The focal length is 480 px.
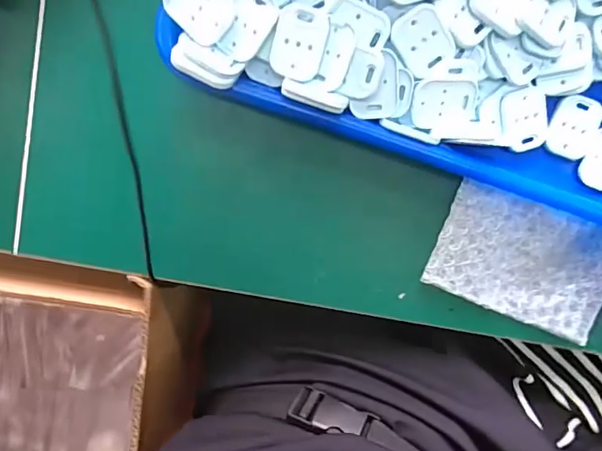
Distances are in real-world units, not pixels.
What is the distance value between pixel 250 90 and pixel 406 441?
0.822 ft

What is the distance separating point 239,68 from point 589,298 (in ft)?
0.92

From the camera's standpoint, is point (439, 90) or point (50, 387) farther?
point (50, 387)

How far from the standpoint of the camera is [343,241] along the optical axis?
0.35m

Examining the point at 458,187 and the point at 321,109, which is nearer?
the point at 321,109

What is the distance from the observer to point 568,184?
1.082ft

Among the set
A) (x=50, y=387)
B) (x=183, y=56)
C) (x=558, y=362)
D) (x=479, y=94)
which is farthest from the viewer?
(x=50, y=387)

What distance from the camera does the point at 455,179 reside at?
1.084 feet

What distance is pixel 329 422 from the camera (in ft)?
1.05

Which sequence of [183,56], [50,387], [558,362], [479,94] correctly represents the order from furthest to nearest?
[50,387], [558,362], [479,94], [183,56]

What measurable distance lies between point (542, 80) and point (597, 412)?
0.27 meters

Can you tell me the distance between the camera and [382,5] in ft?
0.94

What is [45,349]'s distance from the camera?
679 mm

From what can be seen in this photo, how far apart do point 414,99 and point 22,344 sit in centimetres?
65.0

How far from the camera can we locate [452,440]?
33.3 centimetres

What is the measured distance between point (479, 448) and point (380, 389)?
7.7 centimetres

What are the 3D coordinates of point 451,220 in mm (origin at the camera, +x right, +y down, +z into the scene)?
(101, -3, 330)

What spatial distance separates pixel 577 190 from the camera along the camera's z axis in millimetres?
329

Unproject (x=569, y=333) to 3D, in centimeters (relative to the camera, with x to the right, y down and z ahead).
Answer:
(18.6, 7.5, 34.4)

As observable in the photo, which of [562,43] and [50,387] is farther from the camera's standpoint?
[50,387]

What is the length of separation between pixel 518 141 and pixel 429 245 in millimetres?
88

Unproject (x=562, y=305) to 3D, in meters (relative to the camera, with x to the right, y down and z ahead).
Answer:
(0.182, 0.056, 0.344)

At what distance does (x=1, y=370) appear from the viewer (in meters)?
0.68
